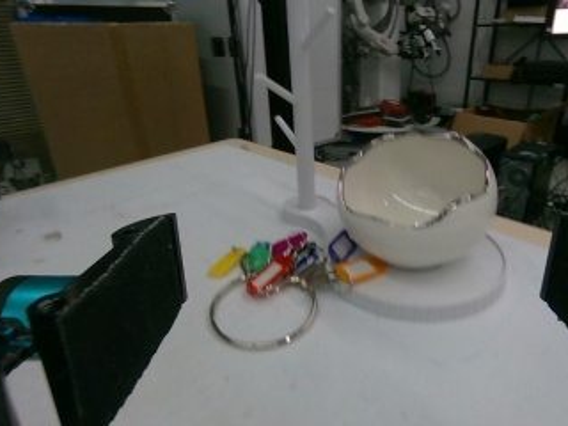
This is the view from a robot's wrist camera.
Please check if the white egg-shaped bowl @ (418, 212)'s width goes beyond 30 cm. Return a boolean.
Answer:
false
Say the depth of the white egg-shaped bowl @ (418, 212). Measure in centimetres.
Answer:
Roughly 38 cm.
